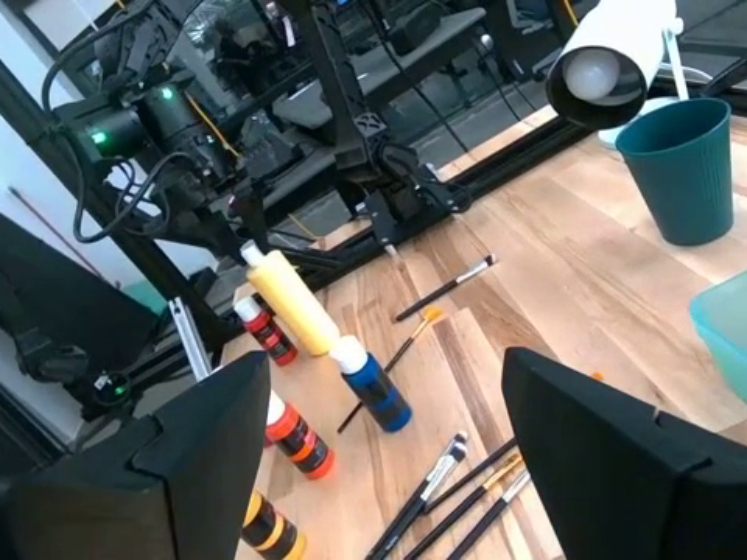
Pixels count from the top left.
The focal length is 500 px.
- Which direction should a lid resting on the dark green cup be shifted in the image to cover the orange-red bottle at (x=291, y=434) instead, left or right?
A) right
B) left
- B
- Measuring x from the photo's centre, increasing to the left, is the dark green cup's horizontal error positive or negative?
A) positive
B) negative
- B
- Rotating the picture 90 degrees counterclockwise, which would sit farther left, the dark green cup or the orange-red bottle at (x=291, y=434)?
A) the dark green cup
B) the orange-red bottle
- A
